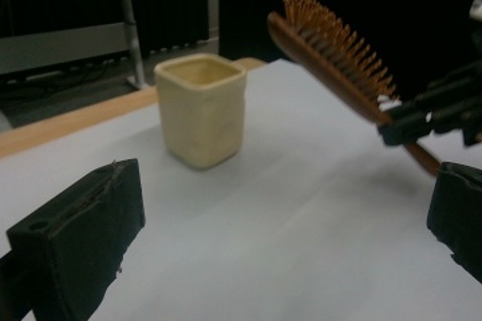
(1) Facing the camera, which way do I nudge the cup so it gets nearer the hairbrush, my right or left?
Solution: Left.
(2) To pass between the cup and the hairbrush without going around either, which side of the hairbrush should the fingers skim past, left or right?
Solution: Left.
(3) Cropping in from just one edge, from which edge, top or bottom, would the hairbrush survive longer than the cup?
Solution: Bottom.
(4) If the photo is revealed on screen with an upward wipe, which of the hairbrush or the cup shows up first?
Solution: The cup.
(5) To make 'the hairbrush is ___ the camera than the cup' false, which would you put in the blank, closer to or farther from?
Solution: Farther from.
